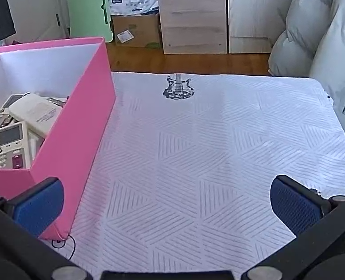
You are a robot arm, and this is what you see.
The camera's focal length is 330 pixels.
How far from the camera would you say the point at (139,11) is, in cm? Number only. 215.2
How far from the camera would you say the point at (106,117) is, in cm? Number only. 46.3
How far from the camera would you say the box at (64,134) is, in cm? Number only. 32.1
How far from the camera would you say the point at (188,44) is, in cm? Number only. 214.0
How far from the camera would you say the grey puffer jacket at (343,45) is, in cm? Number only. 72.7
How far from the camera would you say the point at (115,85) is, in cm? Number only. 55.1
